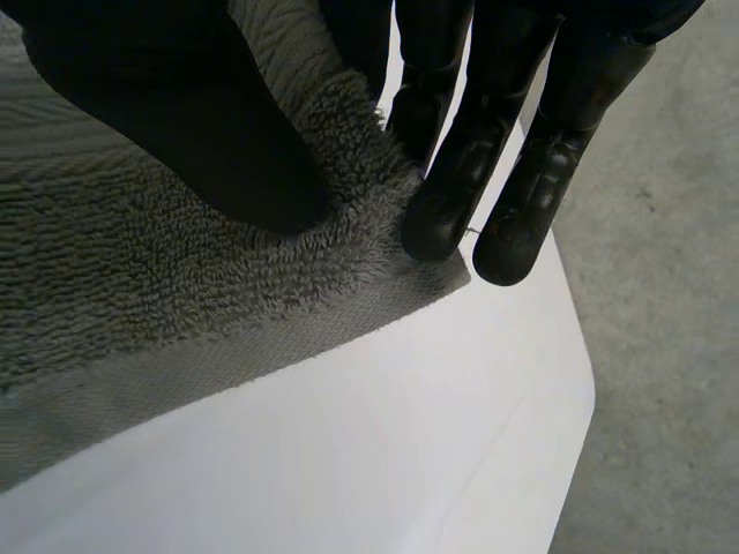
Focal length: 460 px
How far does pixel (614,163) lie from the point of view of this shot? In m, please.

I'd estimate 0.519m.

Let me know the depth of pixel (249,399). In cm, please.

19.5cm, roughly.

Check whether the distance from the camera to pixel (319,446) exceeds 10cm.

Yes

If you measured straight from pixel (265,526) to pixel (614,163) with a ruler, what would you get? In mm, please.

Roughly 519mm in a straight line.

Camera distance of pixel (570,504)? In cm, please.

It's 68.2cm away.

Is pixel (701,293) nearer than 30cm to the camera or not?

No

